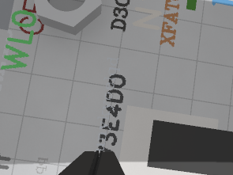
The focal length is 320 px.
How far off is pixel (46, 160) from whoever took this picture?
8 in
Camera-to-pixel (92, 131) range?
8 in
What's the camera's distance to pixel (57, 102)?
8 in
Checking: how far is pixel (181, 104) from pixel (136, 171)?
2 in
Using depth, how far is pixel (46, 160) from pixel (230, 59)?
5 in
